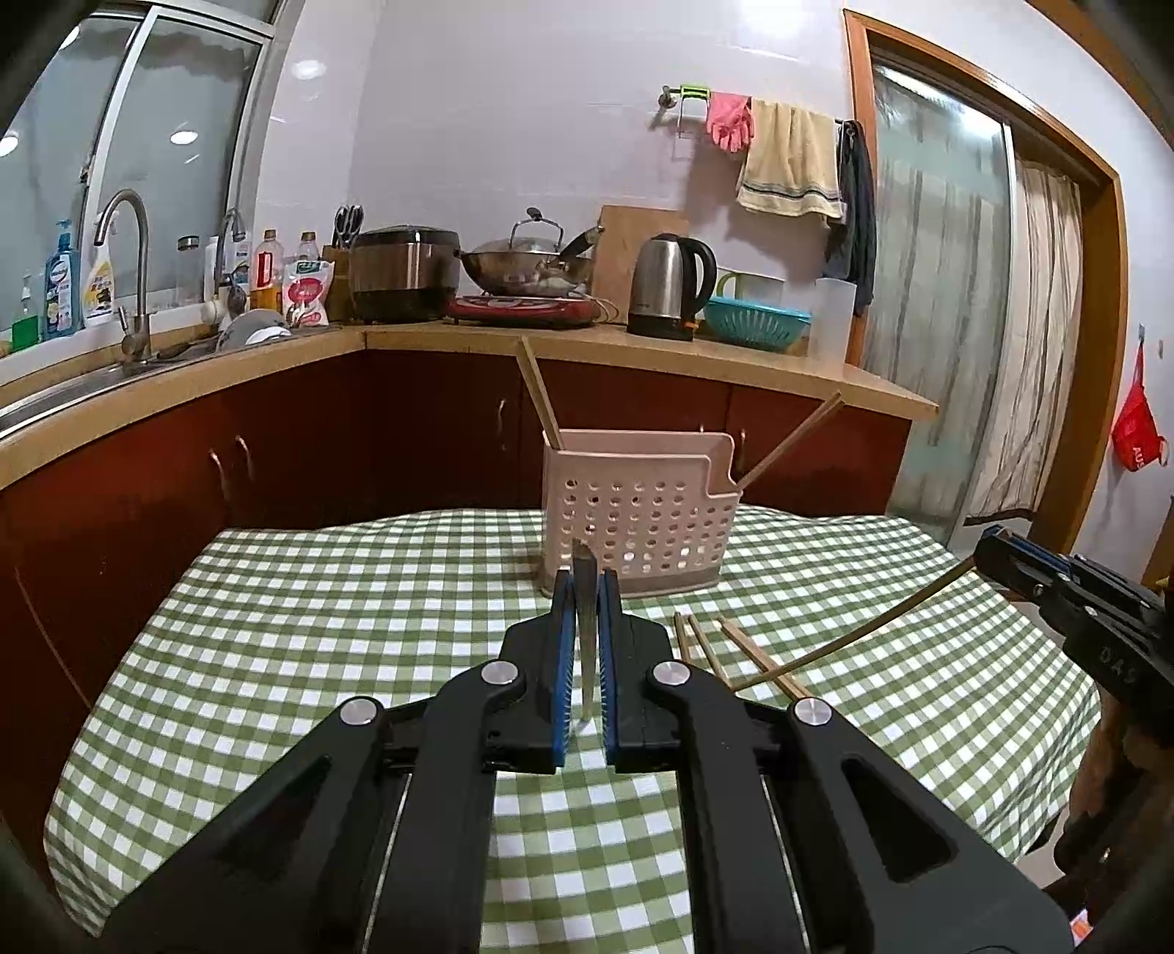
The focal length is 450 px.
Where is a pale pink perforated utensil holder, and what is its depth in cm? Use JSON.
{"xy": [650, 501], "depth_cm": 38.3}
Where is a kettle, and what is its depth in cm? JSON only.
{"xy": [666, 303], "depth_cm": 89.1}
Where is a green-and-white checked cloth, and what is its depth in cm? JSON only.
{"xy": [275, 627], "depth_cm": 31.0}
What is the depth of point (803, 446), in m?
0.743
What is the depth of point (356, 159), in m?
1.193
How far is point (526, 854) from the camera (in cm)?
18.3
